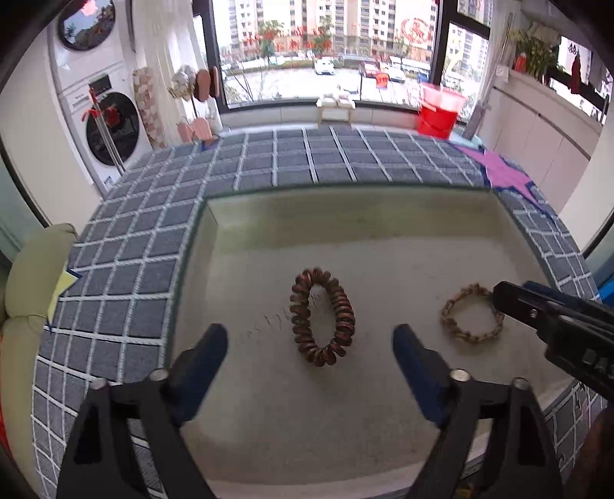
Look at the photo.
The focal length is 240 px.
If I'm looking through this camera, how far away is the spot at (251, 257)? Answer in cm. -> 18.0cm
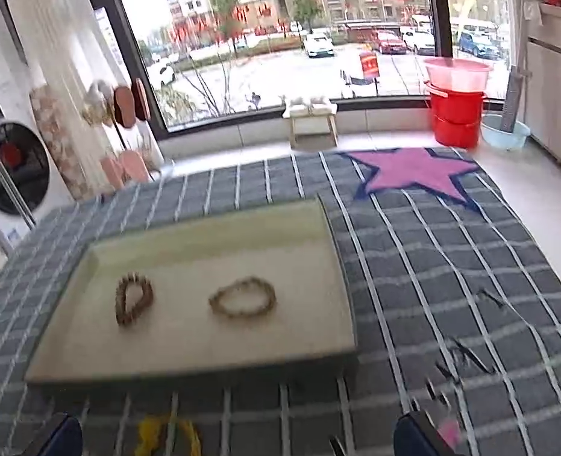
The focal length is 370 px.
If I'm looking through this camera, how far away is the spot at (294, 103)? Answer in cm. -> 194.9cm
